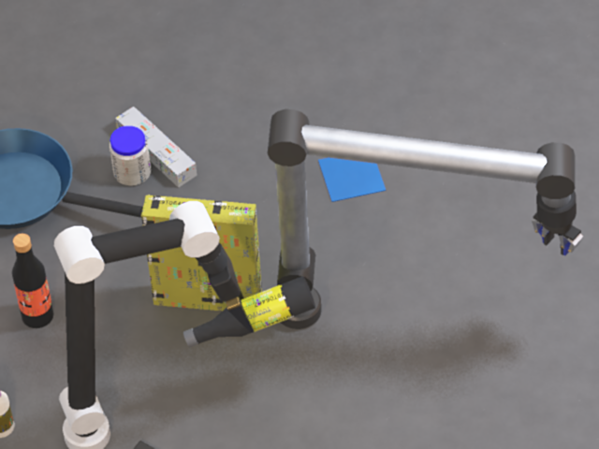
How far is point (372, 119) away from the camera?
429.4 centimetres

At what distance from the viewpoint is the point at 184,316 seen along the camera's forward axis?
4.012m

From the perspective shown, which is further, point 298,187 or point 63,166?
point 63,166

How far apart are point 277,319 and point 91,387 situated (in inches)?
13.46

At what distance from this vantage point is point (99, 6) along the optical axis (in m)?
4.505

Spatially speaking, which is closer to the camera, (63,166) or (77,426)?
(77,426)

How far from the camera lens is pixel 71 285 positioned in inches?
137.22

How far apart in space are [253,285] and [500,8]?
0.917 m

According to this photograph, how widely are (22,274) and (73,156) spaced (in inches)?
17.21

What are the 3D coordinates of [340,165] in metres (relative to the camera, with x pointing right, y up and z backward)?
(0.080, 0.116, -4.221)

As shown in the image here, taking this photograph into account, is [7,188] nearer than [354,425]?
No

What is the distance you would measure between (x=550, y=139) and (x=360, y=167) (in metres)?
0.380

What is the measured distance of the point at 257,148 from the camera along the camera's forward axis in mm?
4257

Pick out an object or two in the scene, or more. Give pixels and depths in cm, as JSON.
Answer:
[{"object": "bottle", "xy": [31, 285], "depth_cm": 390.0}, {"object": "jar", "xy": [129, 155], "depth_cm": 413.3}]

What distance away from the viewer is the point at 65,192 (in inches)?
163.16

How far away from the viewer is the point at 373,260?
13.385 ft

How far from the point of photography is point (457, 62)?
14.374 feet

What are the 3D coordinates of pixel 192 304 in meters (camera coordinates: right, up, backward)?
(-0.199, -0.149, -4.012)
